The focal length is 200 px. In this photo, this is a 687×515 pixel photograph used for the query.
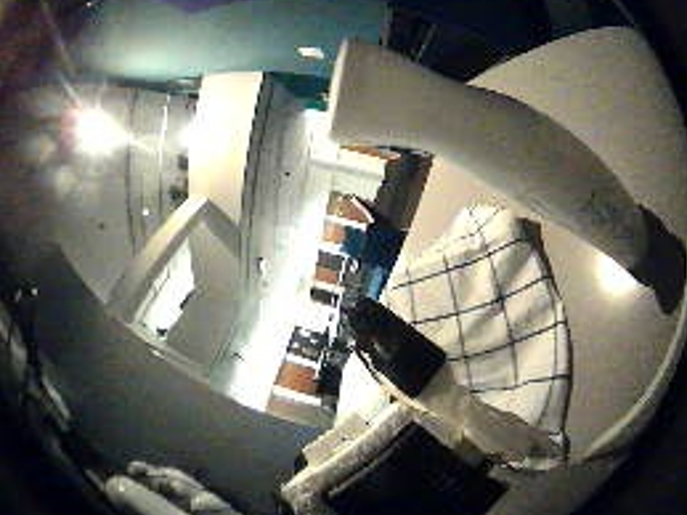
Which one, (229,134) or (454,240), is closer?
(454,240)

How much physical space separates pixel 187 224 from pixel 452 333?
13.227ft

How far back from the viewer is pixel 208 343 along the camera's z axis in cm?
361.4

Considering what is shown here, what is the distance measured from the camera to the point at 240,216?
3400mm

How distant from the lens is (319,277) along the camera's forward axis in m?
6.250

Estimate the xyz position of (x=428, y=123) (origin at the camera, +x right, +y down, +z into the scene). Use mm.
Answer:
(33, -49, 62)

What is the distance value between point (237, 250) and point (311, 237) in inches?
104.95

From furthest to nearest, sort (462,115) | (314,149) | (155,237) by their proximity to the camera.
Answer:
1. (314,149)
2. (155,237)
3. (462,115)

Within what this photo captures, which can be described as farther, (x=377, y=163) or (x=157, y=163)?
(x=377, y=163)

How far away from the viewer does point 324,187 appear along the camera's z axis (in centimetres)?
546.6

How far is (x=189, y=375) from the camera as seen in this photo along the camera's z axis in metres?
1.751

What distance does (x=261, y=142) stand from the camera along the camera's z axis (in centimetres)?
333.7

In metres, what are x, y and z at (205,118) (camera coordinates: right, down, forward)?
(-2.686, -2.635, 2.763)

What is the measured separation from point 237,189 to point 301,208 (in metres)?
2.525

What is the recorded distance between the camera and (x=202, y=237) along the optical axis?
11.513 feet

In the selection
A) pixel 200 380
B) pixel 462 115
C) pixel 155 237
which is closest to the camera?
pixel 462 115

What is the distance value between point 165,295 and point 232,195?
9.646 ft

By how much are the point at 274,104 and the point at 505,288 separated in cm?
470.3

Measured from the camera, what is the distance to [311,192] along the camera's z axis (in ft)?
18.143

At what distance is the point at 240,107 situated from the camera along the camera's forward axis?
2731 mm

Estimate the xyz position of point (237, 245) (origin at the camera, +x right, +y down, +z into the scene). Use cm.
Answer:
(-203.8, -19.2, 355.7)

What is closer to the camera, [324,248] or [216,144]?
[216,144]

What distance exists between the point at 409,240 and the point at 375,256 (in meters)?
1.233
